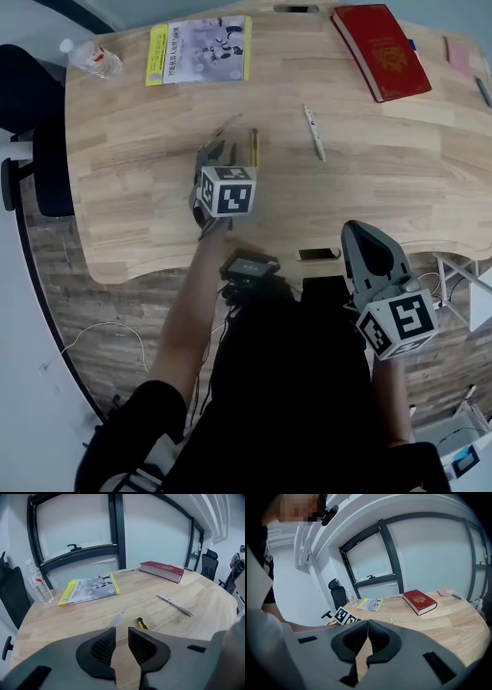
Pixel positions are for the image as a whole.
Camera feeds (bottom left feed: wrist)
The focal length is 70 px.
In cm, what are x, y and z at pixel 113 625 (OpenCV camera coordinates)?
(-2.3, 8.7, 16.6)

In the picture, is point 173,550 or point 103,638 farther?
point 173,550

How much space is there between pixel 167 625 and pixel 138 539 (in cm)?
97.7

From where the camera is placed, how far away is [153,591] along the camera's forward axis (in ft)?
0.900

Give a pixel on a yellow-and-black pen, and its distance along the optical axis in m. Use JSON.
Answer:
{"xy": [142, 623], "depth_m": 0.156}

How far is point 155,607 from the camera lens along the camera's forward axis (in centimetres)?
20.5

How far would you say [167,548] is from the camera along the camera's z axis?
0.951 metres

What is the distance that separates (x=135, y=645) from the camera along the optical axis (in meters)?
0.082

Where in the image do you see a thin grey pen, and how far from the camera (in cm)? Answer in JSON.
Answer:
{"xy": [117, 619], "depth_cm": 18.0}

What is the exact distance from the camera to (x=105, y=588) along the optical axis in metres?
0.282

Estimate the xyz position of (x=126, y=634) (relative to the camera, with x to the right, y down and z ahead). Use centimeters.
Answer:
(1.0, 10.0, 14.5)

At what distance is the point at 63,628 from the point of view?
152mm

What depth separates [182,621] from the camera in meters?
0.151

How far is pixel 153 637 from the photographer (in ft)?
0.218

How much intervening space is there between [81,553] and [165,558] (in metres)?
1.298

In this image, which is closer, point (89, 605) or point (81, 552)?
point (89, 605)

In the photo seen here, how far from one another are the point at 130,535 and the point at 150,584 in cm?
75.4

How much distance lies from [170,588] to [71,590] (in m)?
0.476

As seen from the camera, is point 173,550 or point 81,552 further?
point 173,550
